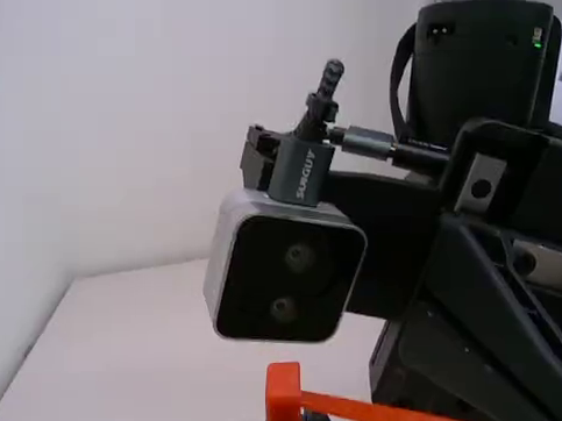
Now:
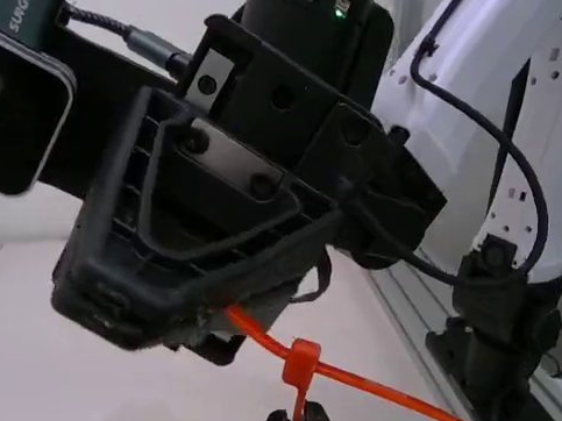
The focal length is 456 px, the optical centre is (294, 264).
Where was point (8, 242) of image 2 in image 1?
[77, 277]
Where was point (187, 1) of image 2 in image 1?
[231, 25]
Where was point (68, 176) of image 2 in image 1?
moved
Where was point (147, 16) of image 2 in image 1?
[194, 45]
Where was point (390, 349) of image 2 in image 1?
hidden
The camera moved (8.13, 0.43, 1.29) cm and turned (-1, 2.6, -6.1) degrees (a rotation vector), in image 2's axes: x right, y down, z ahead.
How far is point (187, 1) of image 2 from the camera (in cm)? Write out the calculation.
Same point in image 1: (231, 25)
Lens distortion: small
With the camera's turn undone = (231, 25) rotated by (1, -2.6, 6.1) degrees = (236, 7)
Parallax in x = 236 - 187 = 49 px
Pixels from centre = 236 - 294 = -58 px
Depth = (focal length × move right - pixels from centre × move ahead) / parallax = (456 × 8.13 - (-58) × 1.29) / 49 = (3707.28 - (-74.82)) / 49 = 3782.1 / 49 = 77.2 cm
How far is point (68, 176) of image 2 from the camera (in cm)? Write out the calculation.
Same point in image 1: it moved, so can't triangulate
Depth by eye ≈ 15.8 cm
